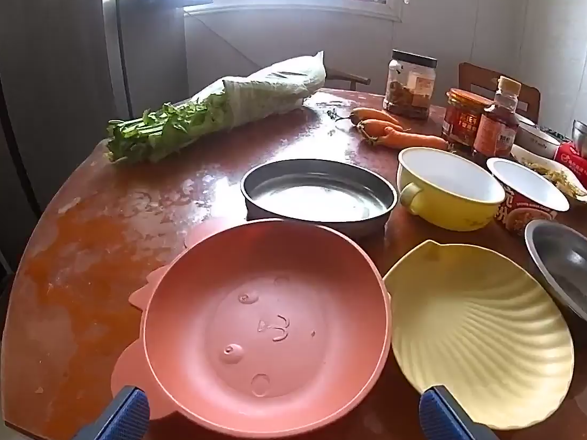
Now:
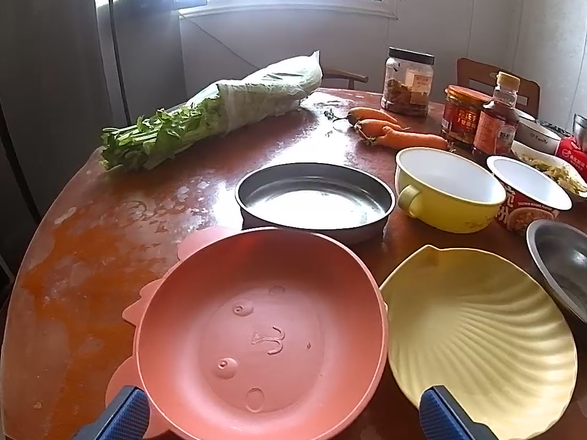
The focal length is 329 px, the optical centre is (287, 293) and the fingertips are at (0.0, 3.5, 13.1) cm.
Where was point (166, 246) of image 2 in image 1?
[171, 236]
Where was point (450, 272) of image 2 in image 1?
[451, 267]
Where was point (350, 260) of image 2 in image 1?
[354, 252]
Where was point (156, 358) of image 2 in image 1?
[163, 343]
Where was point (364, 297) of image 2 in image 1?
[367, 288]
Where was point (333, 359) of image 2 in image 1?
[337, 347]
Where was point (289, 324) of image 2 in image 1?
[293, 313]
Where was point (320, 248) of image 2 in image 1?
[325, 240]
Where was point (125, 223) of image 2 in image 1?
[130, 213]
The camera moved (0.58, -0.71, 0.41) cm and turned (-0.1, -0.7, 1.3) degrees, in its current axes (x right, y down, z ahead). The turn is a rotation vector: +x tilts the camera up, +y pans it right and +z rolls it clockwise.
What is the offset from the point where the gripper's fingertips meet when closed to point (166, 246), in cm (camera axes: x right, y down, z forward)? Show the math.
Same point in image 1: (171, 236)
Lens distortion: small
With the camera's turn undone = (171, 236) rotated by (0.1, 0.7, -1.3) degrees = (174, 238)
Shift in x = 174 − 166 = 8 px, too small to triangulate
Depth ≈ 25.9 cm
Right of the camera ≈ -10.1 cm
Down from the camera ≈ -4.0 cm
From the fingertips = (right, down, depth) − fingertips = (-10.1, -4.0, 25.9) − (0.0, 3.5, 13.1) = (-10.1, -7.5, 12.8) cm
Would closing now pinch that exact spot? no
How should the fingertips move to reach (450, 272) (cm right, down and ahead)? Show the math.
Same point in image 1: (451, 267)
Lens distortion: large, but it mostly cancels out here
With the camera's turn undone = (451, 267) rotated by (0.1, 0.7, -1.3) degrees = (455, 262)
Shift in y = 262 − 272 = -10 px
Pixels from centre = 262 − 293 = -31 px
Depth = (focal length × move down − pixels from centre × move ahead) / shift = (329 × (-0.71) − (-31) × 0.41) / (-10) = (-233.59 − (-12.71)) / (-10) = -220.88 / (-10) = 22.1 cm
Right of the camera ≈ 12.0 cm
Down from the camera ≈ -1.6 cm
From the fingertips = (right, down, depth) − fingertips = (12.0, -1.6, 22.1) − (0.0, 3.5, 13.1) = (12.0, -5.1, 9.0) cm
Would closing now pinch that exact spot? no
